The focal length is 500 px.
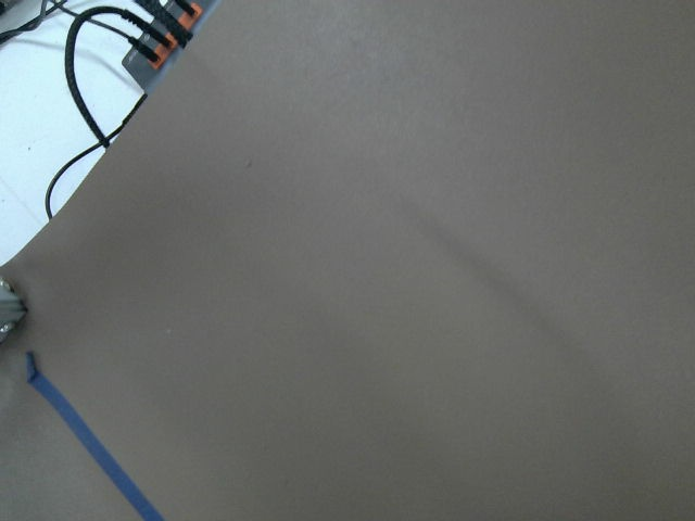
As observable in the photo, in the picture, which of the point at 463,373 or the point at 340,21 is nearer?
the point at 463,373

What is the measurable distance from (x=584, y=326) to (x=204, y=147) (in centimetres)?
22.8

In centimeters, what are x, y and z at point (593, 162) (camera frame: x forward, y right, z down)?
(24.6, 12.0, -4.7)

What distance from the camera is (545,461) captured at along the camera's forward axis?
0.241 m

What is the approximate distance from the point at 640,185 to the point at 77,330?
1.064ft

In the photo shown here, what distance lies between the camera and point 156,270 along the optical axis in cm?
29.8

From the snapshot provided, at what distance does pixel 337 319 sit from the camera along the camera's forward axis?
0.892 feet

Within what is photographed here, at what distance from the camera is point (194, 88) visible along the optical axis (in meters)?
0.299

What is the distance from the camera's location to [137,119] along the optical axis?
0.307 m

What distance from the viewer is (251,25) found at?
0.960 ft

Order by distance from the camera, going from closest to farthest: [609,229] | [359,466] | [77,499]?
[609,229]
[359,466]
[77,499]

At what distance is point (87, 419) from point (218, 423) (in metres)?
0.087

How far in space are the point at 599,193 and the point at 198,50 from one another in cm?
23.8

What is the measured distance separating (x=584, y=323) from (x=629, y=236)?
0.155ft

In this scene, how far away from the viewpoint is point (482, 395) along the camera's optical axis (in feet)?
0.823

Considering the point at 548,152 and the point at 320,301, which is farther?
the point at 320,301

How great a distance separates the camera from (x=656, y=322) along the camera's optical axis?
235 millimetres

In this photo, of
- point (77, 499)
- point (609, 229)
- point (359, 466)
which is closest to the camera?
point (609, 229)

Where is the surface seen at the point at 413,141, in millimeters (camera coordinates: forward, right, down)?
(267, 34, -62)

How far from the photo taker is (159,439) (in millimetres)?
293

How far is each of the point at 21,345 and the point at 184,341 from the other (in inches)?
4.53

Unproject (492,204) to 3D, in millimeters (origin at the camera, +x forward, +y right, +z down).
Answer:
(256, 73, -28)
